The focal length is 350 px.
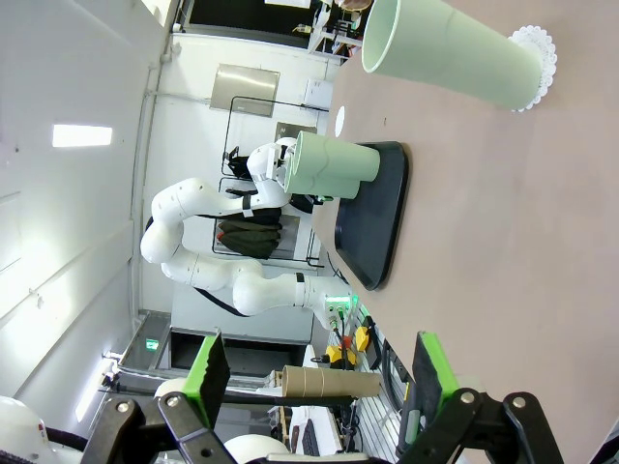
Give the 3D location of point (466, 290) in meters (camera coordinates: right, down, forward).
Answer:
(0.173, 0.050, 0.362)

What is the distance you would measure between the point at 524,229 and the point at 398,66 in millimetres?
183

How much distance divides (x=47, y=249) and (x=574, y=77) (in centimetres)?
291.1

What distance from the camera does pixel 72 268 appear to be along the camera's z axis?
250.9cm

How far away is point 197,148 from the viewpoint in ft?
13.493

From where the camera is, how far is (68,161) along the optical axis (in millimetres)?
2254

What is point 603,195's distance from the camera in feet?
0.635

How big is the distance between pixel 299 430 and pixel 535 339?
137.5 centimetres

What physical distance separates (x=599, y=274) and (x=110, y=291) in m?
4.104

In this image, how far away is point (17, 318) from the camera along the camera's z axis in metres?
1.722

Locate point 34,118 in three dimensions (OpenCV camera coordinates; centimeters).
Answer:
(-181.8, -83.4, 167.9)

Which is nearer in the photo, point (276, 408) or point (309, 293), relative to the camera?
point (309, 293)

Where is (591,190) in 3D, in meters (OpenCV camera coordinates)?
(0.215, -0.042, 0.205)

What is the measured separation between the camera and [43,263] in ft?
6.763

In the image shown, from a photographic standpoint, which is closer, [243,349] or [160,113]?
[160,113]

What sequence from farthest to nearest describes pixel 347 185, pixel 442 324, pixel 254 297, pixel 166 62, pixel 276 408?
pixel 166 62 > pixel 276 408 > pixel 254 297 > pixel 347 185 > pixel 442 324

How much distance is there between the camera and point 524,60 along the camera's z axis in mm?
246

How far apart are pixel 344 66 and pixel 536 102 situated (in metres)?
0.910

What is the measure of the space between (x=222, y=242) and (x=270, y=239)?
0.595 metres

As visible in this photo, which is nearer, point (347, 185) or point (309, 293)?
point (347, 185)

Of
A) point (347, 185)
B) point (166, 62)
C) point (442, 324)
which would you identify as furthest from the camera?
point (166, 62)

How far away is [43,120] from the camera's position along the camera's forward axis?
5.866ft

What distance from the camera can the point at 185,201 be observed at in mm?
974
